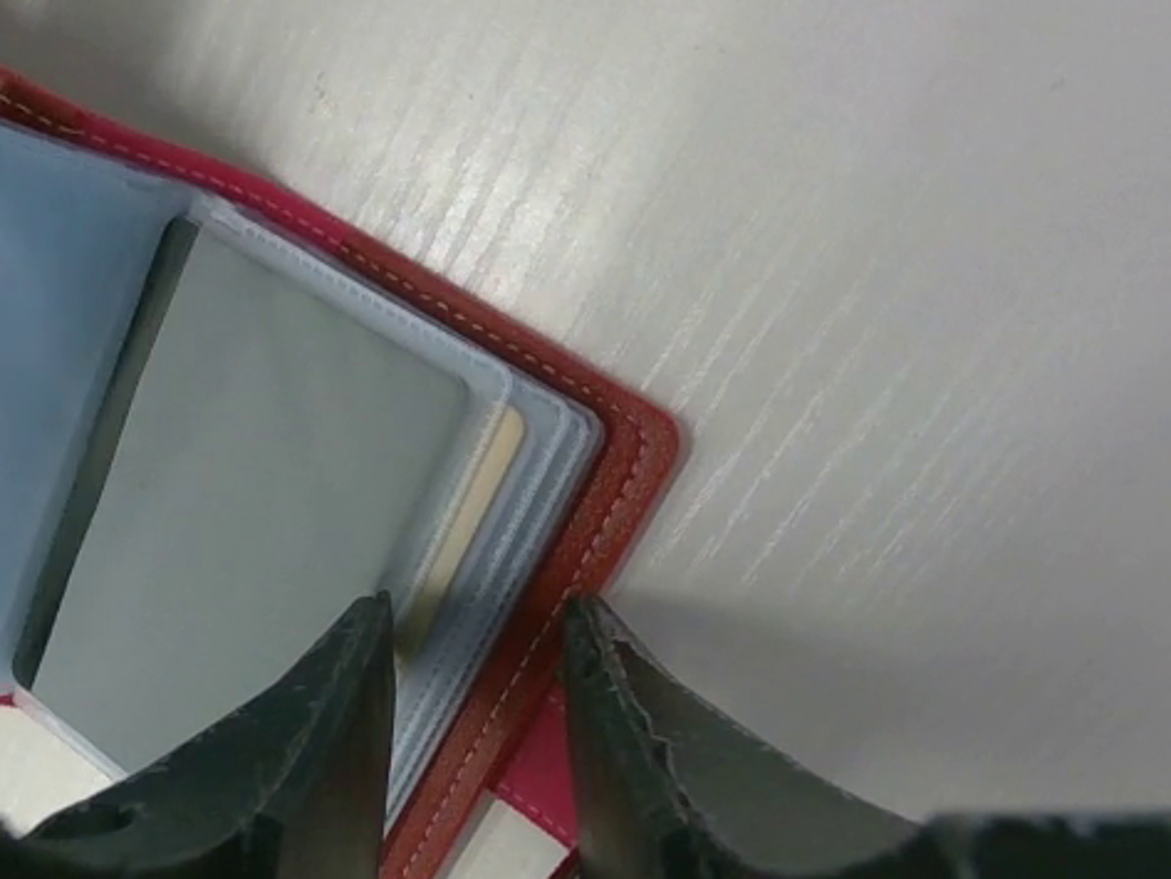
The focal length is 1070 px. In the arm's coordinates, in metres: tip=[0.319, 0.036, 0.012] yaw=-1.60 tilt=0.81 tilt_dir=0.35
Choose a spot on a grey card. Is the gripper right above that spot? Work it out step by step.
Grey card: at (246, 489)
Where the gripper would land: (476, 614)
Offset right in the picture ≈ -0.036 m
Offset up in the picture ≈ 0.016 m
Picture right, in the arm's axes = (cos(yaw), sin(yaw)) = (cos(-1.60), sin(-1.60)) = (-0.029, -1.000)
Picture up, in the arm's axes = (-sin(yaw), cos(yaw)) = (1.000, -0.029)
Move = offset right × picture right + offset up × picture up = -0.036 × (-0.029, -1.000) + 0.016 × (1.000, -0.029) = (0.017, 0.036) m
Goal = tip + move = (0.319, 0.036) + (0.017, 0.036) = (0.336, 0.072) m
Length of the move = √(0.017² + 0.036²) = 0.040 m
Lined up (within 0.02 m)? 0.040 ≥ 0.02, so no
